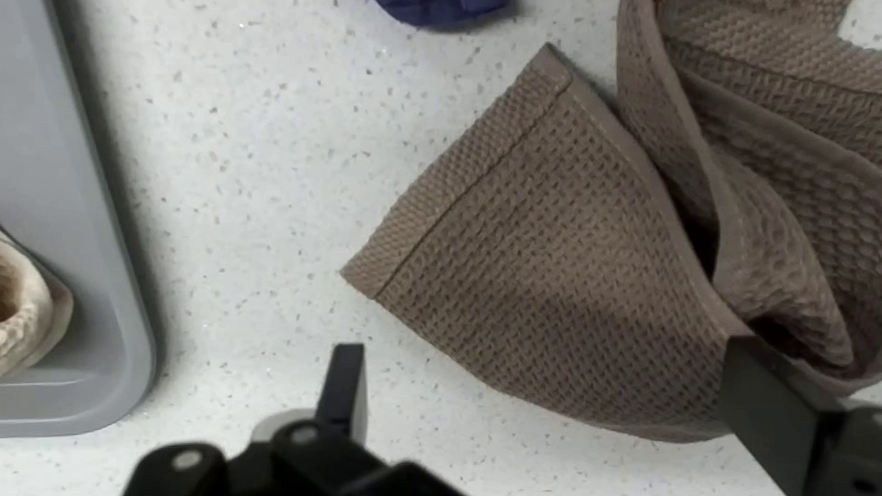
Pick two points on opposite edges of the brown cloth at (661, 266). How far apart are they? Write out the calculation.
Physical size ≈ 16.8 cm
Endpoints: (531, 402), (870, 50)
Size in pixels = √((870 - 531)² + (402 - 50)²) = 489 px
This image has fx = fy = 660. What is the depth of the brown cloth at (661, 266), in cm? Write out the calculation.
Depth = focal length · physical size / size in pixels = 660 · 16.8 / 489 = 22.7 cm
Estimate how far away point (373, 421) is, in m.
0.333
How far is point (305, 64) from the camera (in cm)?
23.8
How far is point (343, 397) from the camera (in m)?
0.131
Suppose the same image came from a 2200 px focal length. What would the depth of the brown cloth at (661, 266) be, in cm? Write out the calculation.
Depth = focal length · physical size / size in pixels = 2200 · 16.8 / 489 = 75.6 cm
